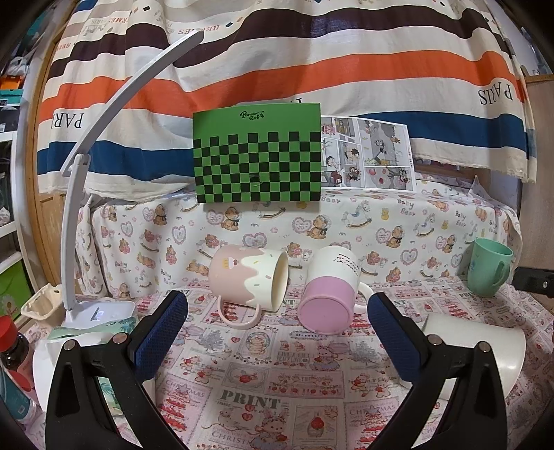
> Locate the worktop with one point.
(263,391)
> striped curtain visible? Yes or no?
yes
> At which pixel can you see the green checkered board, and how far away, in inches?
(258,154), 10.3 in
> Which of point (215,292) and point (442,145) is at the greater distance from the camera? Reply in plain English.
Of point (215,292) and point (442,145), the one farther from the camera is point (442,145).
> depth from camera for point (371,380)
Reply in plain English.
Measured from the camera, point (371,380) is 6.1 in away.
